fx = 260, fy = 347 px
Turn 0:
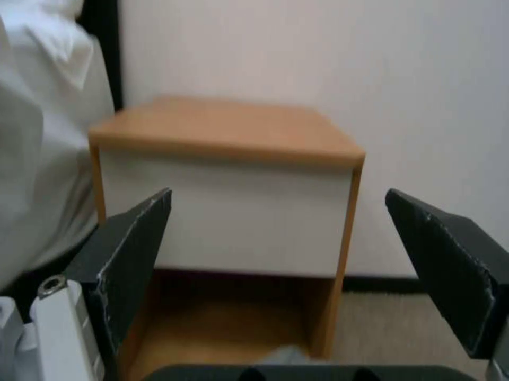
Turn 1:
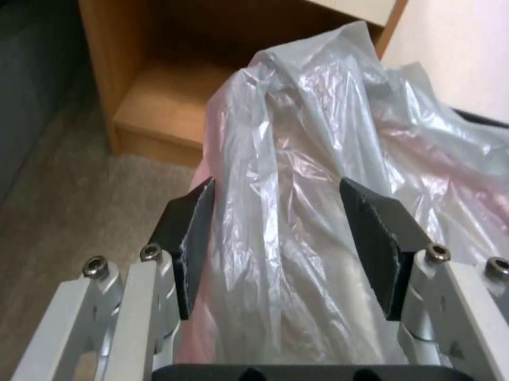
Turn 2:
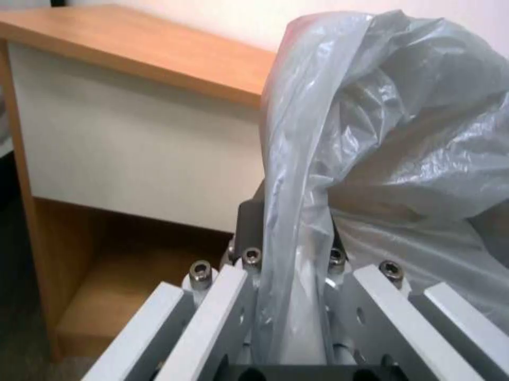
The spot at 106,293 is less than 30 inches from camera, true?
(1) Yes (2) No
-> (1)
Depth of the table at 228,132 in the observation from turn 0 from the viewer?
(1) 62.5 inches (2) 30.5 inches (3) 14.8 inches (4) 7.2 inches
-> (3)
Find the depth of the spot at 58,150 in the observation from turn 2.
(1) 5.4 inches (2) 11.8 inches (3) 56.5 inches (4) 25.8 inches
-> (2)
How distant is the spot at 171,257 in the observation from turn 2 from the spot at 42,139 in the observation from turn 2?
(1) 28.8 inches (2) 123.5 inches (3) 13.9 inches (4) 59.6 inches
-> (3)
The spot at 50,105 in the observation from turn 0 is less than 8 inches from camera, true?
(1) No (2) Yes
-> (1)
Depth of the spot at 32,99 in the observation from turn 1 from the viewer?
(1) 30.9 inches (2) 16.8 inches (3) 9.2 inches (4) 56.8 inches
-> (2)
